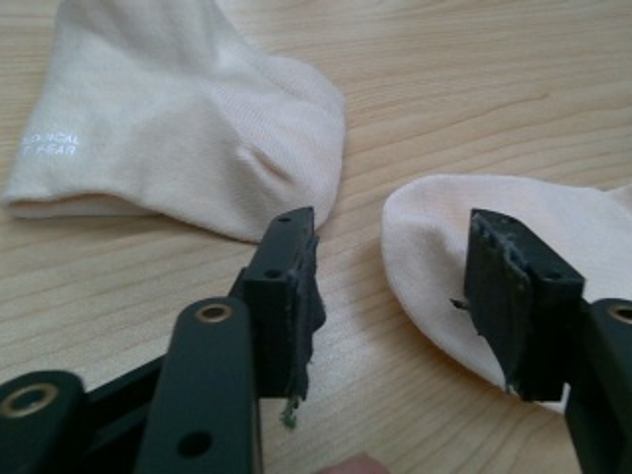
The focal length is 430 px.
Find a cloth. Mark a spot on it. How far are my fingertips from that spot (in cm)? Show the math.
Where the fingertips would meet: pixel (386, 265), depth: about 11.4 cm
Cloth: pixel (184, 127), depth: about 12.6 cm
Forward = object depth - fingertip depth = 12.6 - 11.4 = 1.2 cm
Right of the fingertips: about -5.8 cm
Down from the fingertips: about -4.0 cm
Total distance = sqrt(forward^2 + right^2 + down^2) = sqrt(1.2^2 + (-5.8)^2 + (-4.0)^2) = 7.1 cm
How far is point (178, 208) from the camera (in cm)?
12.1
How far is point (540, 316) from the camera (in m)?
0.072
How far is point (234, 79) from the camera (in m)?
0.136
